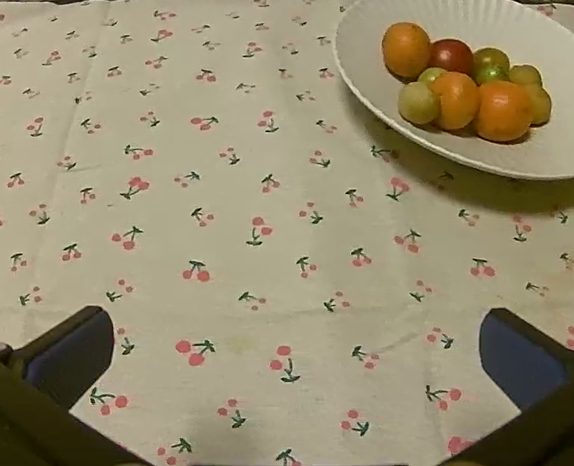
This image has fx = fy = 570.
Prompt: Along the viewing direction, how far away is pixel (464, 333)? No need to be exact. Don't use digits.
Response: two hundred sixty-nine millimetres

Prompt: Along the viewing direction, how far away is pixel (487, 51)? No need to be exact. Don't use digits.
Response: three hundred seventy-six millimetres

Prompt: Along the viewing direction, how far away is pixel (95, 265)? No need to be exact. Don't use digits.
Response: two hundred eighty-two millimetres

Prompt: Along the viewing direction, how far away is pixel (258, 364)? No need to be exact. Don't use digits.
Response: two hundred fifty-six millimetres

Prompt: Along the viewing direction, how far away is pixel (246, 447)? No need to be exact. Don't use digits.
Response: two hundred thirty-one millimetres

